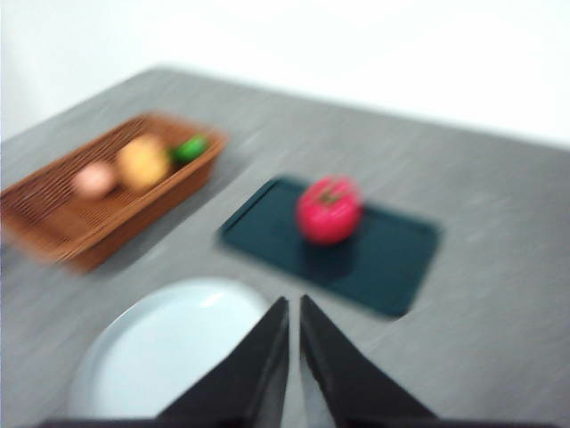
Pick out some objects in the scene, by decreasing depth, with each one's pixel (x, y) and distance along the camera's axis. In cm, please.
green vegetable: [186, 152]; 58.7 cm
pink round object: [96, 179]; 58.6 cm
brown basket: [42, 215]; 58.2 cm
dark green tray: [382, 267]; 48.4 cm
red tomato: [329, 210]; 47.5 cm
white plate: [154, 351]; 41.4 cm

